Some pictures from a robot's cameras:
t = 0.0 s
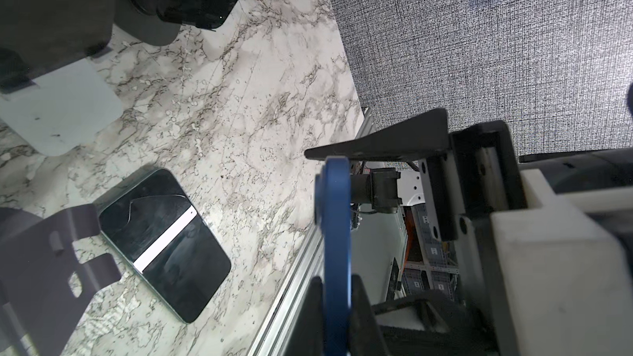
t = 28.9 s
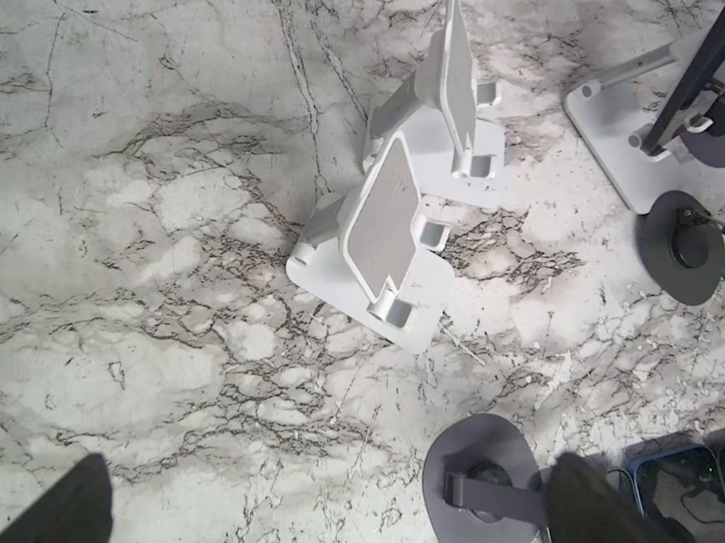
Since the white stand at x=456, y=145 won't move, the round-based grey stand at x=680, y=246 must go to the left in the image to meet it.
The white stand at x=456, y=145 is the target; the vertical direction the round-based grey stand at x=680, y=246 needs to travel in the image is up.
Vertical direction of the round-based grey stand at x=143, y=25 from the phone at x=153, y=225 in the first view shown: up
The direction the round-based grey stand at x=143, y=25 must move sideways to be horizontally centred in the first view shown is right.
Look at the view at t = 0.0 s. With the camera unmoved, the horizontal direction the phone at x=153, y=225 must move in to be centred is right.
